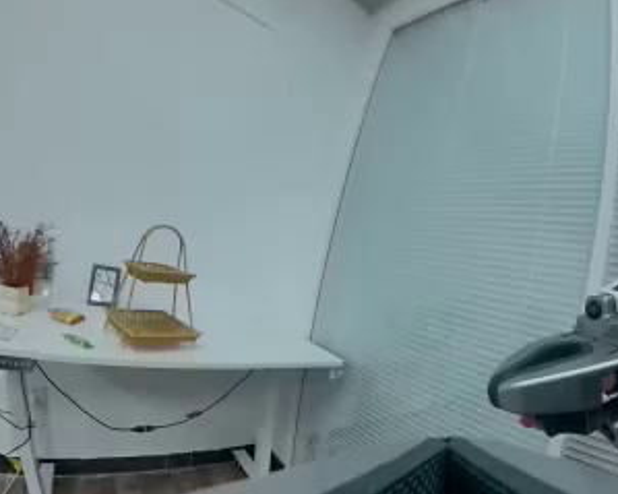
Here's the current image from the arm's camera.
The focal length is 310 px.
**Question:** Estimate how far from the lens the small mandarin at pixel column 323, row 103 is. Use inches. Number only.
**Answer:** no small mandarin in this image

**Question:** How much distance separates the camera from the table at pixel column 199, row 354? Use inches. Number only.
**Answer:** 37.5

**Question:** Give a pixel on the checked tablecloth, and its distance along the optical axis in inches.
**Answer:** no checked tablecloth visible

